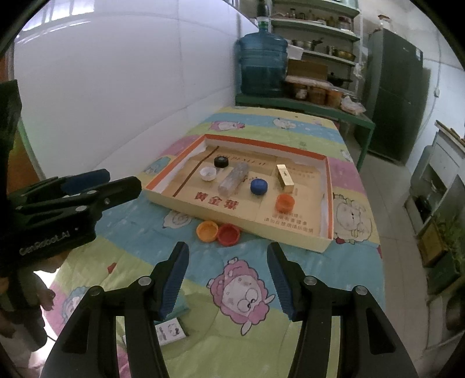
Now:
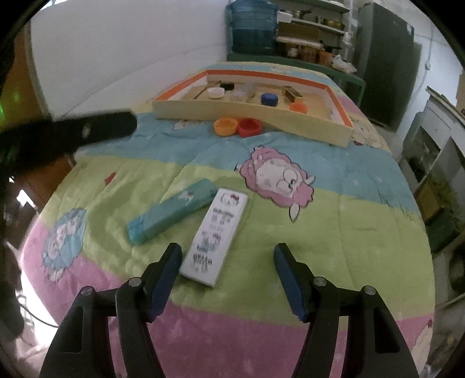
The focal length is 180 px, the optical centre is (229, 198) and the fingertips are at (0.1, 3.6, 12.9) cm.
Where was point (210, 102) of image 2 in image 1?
[193, 205]
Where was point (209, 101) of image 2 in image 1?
[193, 203]
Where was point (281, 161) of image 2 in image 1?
[248, 278]
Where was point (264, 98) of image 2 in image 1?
[253, 186]
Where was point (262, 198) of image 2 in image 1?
[223, 315]
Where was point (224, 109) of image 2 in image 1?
[207, 213]
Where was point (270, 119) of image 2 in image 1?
[249, 228]
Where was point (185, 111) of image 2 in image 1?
[173, 206]
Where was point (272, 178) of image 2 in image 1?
[235, 297]
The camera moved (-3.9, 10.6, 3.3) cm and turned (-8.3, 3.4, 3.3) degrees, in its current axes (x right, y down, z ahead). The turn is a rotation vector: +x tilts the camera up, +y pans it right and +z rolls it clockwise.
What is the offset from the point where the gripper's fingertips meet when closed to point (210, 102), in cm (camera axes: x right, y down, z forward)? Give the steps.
Match in image 1: (193, 205)
Lens distortion: too large to triangulate
Depth ≈ 21.6 cm
Right of the camera ≈ -2.6 cm
Down from the camera ≈ -12.9 cm
From the fingertips = (right, down, depth) − fingertips = (-2.6, -12.9, 21.6) − (0.1, 3.6, 12.9) = (-2.7, -16.5, 8.7) cm
Would closing now pinch that exact spot? no
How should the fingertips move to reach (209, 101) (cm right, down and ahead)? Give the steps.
Match in image 1: (193, 203)
Lens distortion: too large to triangulate
Depth ≈ 21.5 cm
Right of the camera ≈ -2.6 cm
Down from the camera ≈ -13.0 cm
From the fingertips = (right, down, depth) − fingertips = (-2.6, -13.0, 21.5) − (0.1, 3.6, 12.9) = (-2.7, -16.6, 8.6) cm
Would closing now pinch that exact spot? no
